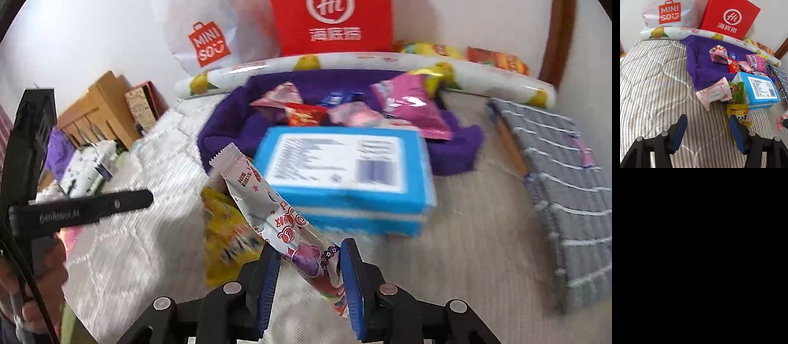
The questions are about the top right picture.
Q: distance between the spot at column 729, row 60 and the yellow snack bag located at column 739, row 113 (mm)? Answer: 169 millimetres
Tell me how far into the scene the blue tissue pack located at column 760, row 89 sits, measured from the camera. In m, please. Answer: 0.201 metres
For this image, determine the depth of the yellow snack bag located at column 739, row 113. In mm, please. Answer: 158 millimetres
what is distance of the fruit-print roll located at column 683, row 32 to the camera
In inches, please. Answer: 12.2 inches
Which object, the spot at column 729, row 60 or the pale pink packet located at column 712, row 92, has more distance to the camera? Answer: the spot at column 729, row 60
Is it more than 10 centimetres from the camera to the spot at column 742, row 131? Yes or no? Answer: no
